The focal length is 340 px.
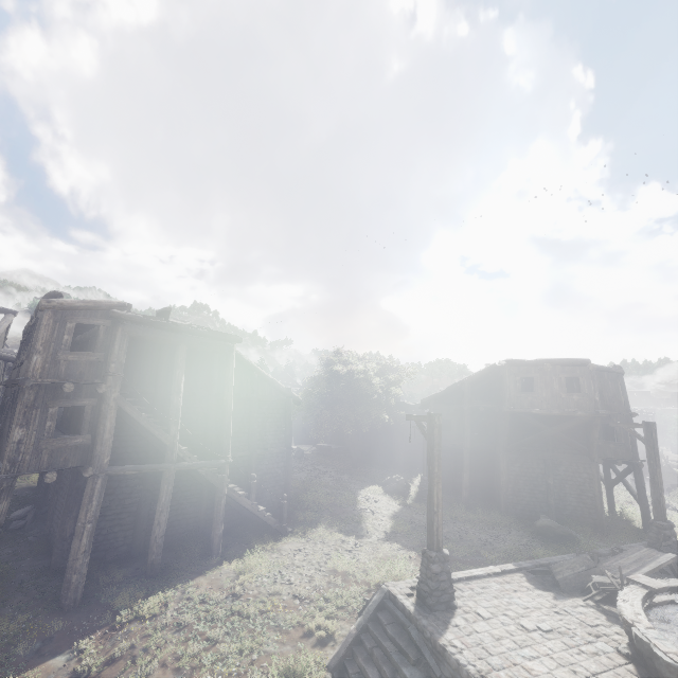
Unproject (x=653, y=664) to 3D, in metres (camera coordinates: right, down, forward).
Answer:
(6.07, 6.30, 6.55)

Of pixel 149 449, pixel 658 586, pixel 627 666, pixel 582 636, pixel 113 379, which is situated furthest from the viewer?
pixel 149 449

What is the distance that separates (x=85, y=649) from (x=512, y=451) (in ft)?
72.2

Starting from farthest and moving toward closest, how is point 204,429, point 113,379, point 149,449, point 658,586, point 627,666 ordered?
point 204,429
point 149,449
point 113,379
point 658,586
point 627,666

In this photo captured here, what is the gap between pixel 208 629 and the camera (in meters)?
9.53

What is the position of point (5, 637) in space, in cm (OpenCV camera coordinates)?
(-898, 804, 914)

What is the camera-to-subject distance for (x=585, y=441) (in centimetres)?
2075

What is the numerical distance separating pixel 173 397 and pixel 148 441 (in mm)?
2654

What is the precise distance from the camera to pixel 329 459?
35.2 m

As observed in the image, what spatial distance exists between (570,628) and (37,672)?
1291cm

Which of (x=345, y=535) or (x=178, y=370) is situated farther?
(x=345, y=535)

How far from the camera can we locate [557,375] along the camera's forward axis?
794 inches

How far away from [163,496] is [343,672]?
27.5 feet

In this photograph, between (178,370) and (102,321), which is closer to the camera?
(102,321)

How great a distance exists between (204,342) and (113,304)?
361 centimetres

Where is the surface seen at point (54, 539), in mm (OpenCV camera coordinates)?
(-10921, 7708, 13016)

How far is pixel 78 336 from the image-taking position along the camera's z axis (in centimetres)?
1788

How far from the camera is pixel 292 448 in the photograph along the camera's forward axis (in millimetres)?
19250

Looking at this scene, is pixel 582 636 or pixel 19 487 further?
pixel 19 487

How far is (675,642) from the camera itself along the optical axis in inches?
271

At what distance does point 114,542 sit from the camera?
43.8ft

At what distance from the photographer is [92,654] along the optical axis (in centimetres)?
892

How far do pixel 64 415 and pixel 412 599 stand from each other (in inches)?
679
